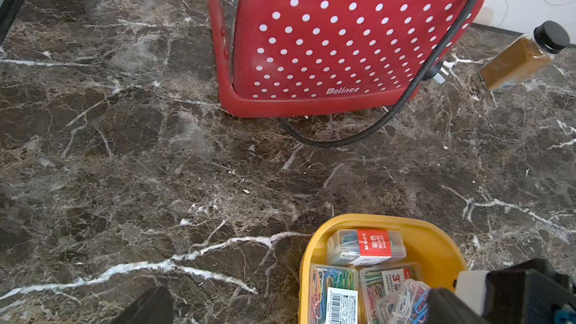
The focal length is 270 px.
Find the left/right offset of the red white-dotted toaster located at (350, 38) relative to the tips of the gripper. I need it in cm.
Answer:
Something like 4.8 cm to the right.
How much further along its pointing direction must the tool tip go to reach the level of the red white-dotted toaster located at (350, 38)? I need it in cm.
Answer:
Approximately 19.6 cm.
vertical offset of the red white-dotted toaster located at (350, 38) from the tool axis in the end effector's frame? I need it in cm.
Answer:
About 5.9 cm up.
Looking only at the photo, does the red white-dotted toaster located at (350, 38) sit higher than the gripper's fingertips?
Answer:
Yes.
